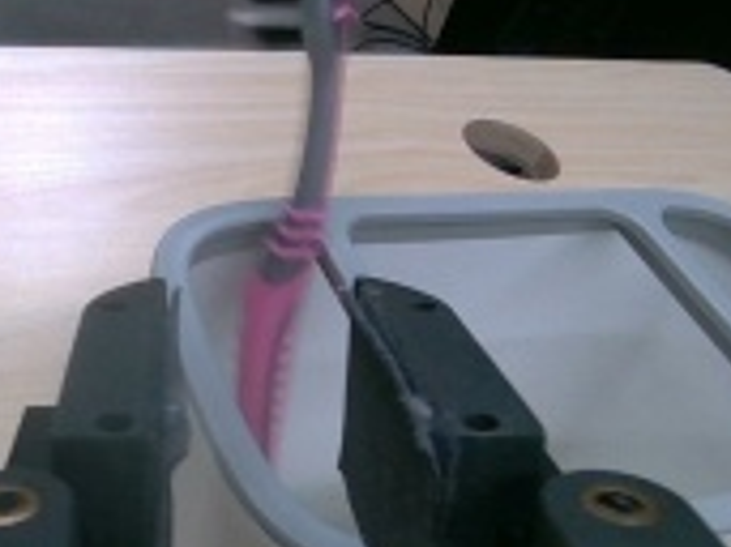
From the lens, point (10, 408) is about 24.8 cm away.
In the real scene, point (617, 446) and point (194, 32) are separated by 174.4 cm, point to point.
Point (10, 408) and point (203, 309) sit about 12.0 cm from each other.
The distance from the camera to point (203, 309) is 15.7 cm.
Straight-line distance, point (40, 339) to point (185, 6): 173.8 cm.
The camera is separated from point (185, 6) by 189.0 cm.
